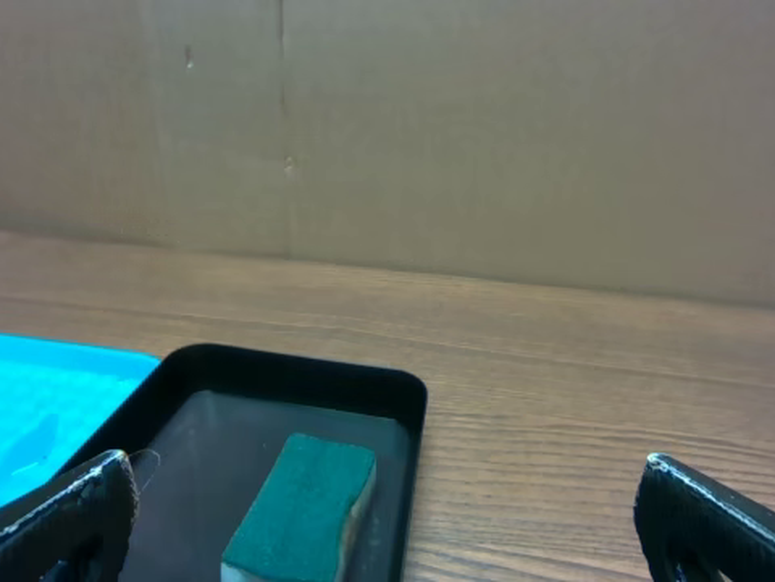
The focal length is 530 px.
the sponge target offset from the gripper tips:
Left 4.5 centimeters, down 14.7 centimeters and forward 10.9 centimeters
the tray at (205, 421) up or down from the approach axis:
Down
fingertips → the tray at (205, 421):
31.1 centimeters
